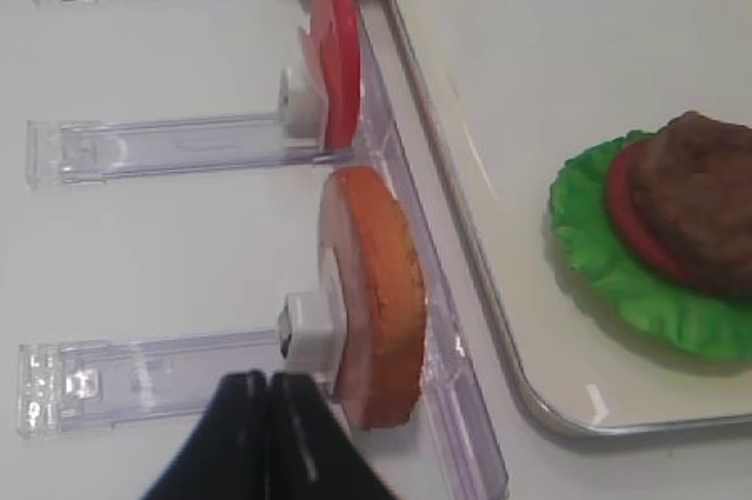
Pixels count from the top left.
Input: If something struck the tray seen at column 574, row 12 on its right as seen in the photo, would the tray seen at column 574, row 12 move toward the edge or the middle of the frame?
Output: the middle
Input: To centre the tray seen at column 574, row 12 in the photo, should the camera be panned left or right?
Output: right
